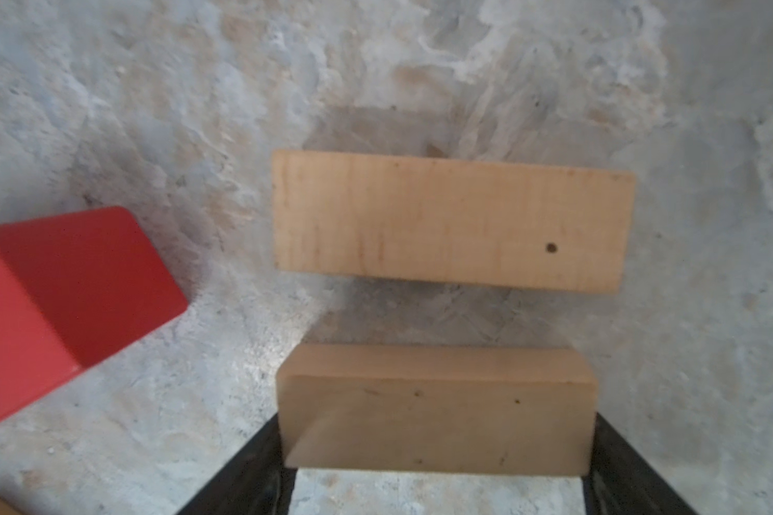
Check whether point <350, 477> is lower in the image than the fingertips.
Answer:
Yes
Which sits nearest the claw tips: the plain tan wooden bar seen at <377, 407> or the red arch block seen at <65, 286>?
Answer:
The plain tan wooden bar
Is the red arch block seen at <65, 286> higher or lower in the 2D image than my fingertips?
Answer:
Higher
